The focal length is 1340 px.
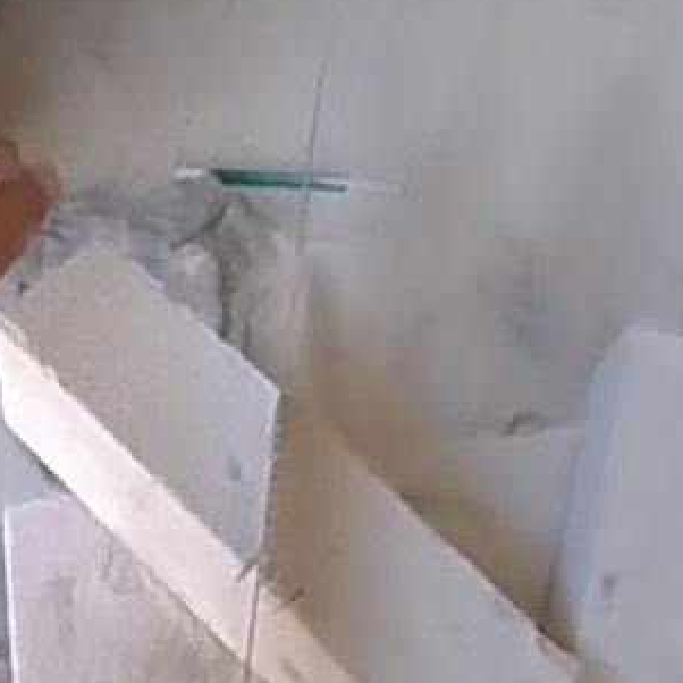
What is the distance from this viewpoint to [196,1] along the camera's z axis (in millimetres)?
946

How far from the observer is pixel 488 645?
57.5 cm

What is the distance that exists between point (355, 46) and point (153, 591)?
0.430 m

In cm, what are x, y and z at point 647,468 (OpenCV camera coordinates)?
(14.7, 6.1, 65.9)

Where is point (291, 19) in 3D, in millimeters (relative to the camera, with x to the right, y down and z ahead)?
(-36, -229, 942)

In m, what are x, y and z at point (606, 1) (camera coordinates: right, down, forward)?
(0.192, -0.248, 0.973)

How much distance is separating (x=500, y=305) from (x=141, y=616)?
30.2 centimetres

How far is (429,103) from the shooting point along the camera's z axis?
0.911m

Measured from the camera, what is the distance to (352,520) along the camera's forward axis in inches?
23.12

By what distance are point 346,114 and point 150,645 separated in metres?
0.398

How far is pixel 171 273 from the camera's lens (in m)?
0.848

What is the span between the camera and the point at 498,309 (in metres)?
0.838

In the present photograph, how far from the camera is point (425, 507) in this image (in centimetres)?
74.8

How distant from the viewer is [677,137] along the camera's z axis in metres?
0.927

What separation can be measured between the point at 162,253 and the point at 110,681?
29.3cm

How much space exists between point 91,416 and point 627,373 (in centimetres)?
26.9

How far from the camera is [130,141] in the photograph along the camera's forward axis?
88.8 centimetres

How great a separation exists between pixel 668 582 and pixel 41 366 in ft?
1.002
